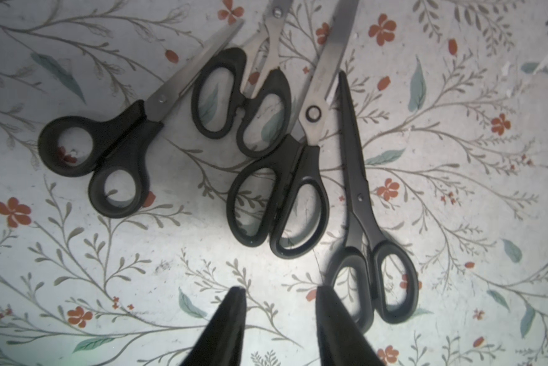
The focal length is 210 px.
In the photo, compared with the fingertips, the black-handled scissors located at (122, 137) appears higher.
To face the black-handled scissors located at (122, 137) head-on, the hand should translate 92 mm left and 51 mm up.
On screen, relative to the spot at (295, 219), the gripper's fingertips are lower.
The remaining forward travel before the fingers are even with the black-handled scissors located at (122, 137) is 58 mm.
